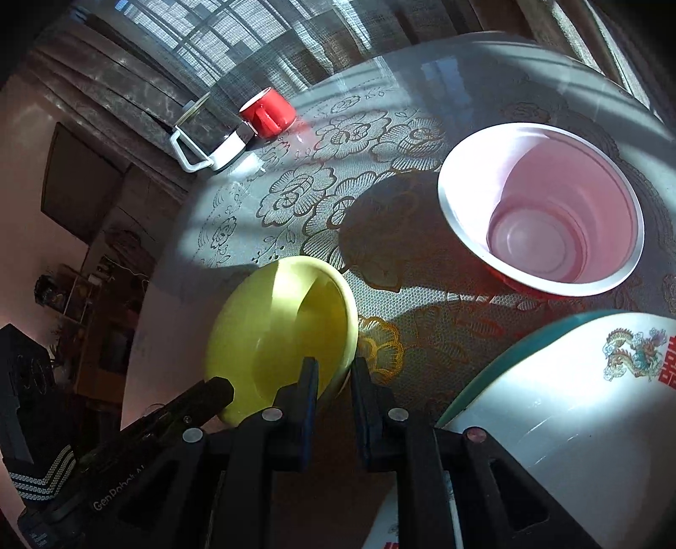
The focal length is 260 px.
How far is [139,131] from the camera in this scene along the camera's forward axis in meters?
0.619

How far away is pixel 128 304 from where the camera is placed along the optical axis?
1844 millimetres

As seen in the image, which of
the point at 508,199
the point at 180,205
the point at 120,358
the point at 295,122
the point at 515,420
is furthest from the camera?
the point at 120,358

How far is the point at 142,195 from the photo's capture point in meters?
1.106

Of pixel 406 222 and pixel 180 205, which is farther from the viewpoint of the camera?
pixel 180 205

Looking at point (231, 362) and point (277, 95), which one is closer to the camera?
point (231, 362)

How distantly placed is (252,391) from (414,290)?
128 mm

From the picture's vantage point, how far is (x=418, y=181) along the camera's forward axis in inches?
7.67

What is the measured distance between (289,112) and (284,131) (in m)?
0.039

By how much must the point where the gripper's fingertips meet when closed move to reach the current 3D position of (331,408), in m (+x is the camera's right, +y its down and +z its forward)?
(-0.002, 0.035, 0.025)

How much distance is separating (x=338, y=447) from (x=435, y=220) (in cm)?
16.7

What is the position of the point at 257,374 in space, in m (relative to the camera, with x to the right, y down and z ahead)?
(-0.054, 0.056, 0.175)

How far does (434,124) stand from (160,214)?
157.2cm

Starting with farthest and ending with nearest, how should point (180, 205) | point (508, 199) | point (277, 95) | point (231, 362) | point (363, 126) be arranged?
point (180, 205) → point (277, 95) → point (363, 126) → point (231, 362) → point (508, 199)

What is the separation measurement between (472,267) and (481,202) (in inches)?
1.62

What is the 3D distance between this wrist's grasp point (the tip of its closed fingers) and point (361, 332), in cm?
4.4

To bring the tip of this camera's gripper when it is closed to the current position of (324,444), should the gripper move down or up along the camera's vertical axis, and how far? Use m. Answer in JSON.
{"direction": "down", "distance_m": 0.058}

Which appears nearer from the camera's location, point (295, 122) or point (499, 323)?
point (499, 323)

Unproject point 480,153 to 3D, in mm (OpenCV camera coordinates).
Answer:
(87, -84, 118)

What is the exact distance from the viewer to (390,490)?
4.36 inches

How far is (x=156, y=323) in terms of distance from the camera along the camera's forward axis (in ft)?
1.180

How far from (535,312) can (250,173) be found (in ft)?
1.440

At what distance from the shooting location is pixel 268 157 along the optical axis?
0.386 meters

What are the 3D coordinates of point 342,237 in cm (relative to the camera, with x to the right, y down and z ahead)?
(0.8, -4.9, 21.3)

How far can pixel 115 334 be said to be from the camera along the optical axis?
6.991 feet

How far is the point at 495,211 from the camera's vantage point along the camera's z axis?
141 mm

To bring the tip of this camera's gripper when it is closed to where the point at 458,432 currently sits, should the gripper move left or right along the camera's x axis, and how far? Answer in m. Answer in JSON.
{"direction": "right", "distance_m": 0.044}
